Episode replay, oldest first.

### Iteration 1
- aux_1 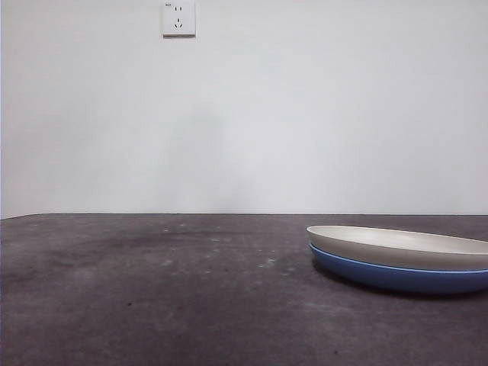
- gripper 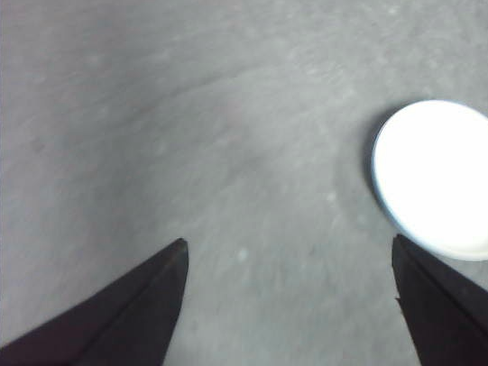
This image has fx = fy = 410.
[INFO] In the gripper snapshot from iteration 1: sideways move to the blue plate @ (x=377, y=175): right 4.0 inches

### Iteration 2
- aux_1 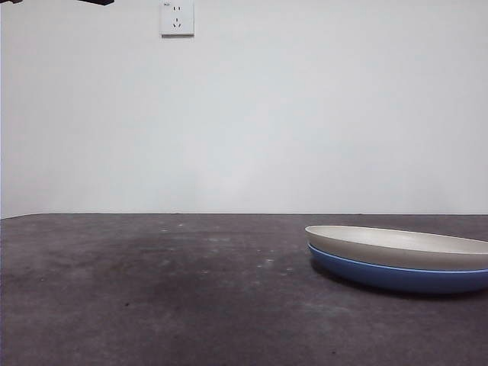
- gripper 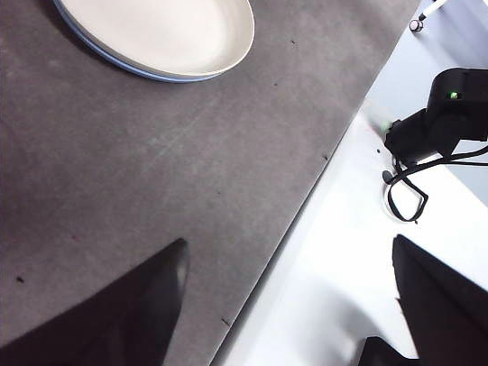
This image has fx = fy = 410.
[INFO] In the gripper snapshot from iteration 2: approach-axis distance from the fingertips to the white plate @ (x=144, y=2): 13.5 inches
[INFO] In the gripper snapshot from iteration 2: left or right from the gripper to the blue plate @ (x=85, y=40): left
